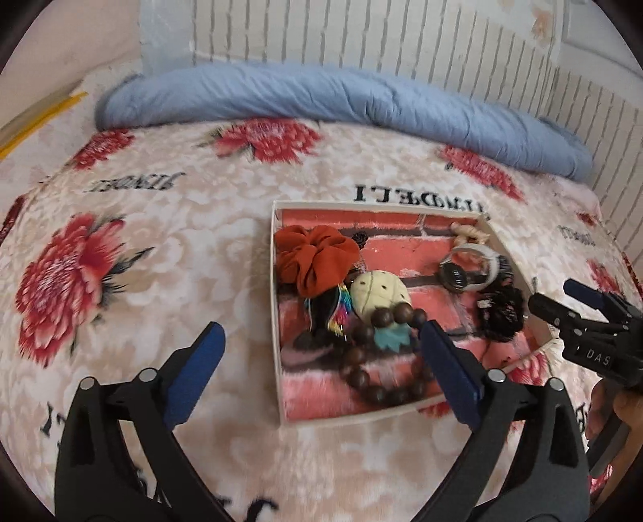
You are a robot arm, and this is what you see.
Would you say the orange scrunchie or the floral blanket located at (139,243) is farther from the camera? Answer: floral blanket
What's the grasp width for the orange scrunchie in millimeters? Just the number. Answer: 74
